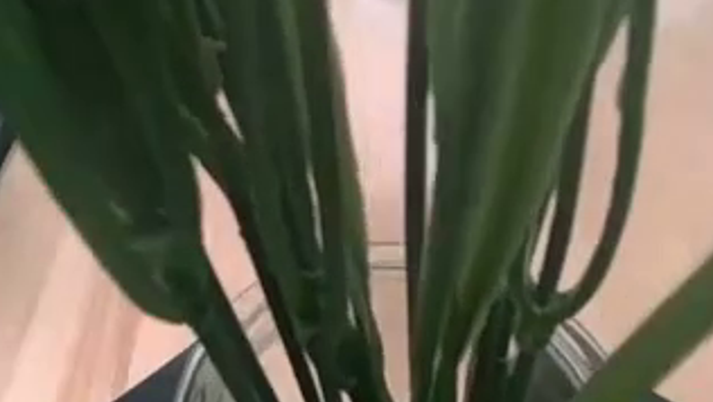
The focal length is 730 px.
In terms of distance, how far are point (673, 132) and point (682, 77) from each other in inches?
2.14

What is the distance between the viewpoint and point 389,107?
40.6 cm

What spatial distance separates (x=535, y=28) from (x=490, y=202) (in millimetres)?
16

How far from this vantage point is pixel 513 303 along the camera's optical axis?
76 millimetres

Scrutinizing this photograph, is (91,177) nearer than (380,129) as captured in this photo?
Yes

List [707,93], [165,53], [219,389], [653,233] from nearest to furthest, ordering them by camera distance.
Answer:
[165,53], [219,389], [653,233], [707,93]

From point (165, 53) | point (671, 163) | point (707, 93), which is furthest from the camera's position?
point (707, 93)

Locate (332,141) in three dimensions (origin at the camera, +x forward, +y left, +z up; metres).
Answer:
(0.065, 0.002, 0.005)

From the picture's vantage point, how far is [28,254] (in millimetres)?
321

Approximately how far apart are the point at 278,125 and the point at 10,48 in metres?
0.022

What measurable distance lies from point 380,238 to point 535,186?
0.264m

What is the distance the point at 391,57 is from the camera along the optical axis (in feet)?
1.459

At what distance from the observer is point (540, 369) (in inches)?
3.59

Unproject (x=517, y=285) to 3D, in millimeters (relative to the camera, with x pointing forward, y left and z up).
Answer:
(73, -16, -8)

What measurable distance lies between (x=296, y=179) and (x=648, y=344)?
36 mm

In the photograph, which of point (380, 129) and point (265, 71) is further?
point (380, 129)

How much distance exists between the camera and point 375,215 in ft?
1.113

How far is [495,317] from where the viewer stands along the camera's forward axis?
0.077 m

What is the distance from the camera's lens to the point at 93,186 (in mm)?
57

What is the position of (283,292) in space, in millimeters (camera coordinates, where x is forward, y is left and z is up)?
(72, 7, -9)

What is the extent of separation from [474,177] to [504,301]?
1.6cm

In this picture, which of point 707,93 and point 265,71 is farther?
point 707,93

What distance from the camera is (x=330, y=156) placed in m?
0.066
